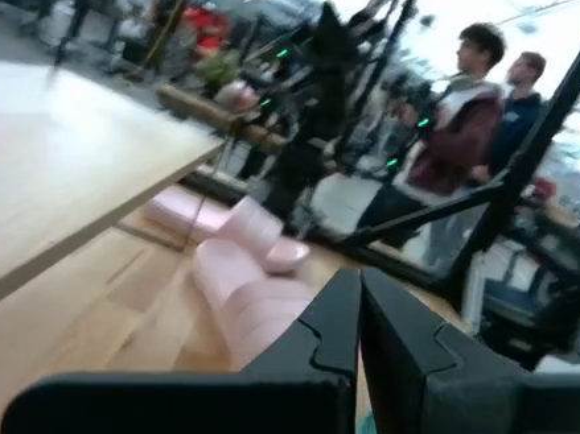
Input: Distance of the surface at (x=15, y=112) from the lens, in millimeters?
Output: Approx. 272 millimeters
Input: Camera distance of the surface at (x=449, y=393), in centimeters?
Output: Approx. 5.1 centimeters
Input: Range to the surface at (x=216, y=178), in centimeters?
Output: Approx. 80.7 centimeters
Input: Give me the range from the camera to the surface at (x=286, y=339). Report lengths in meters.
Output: Approx. 0.067 meters
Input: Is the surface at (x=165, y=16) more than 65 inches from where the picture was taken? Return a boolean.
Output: True
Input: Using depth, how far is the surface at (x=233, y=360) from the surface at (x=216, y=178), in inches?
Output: Approx. 18.8 inches
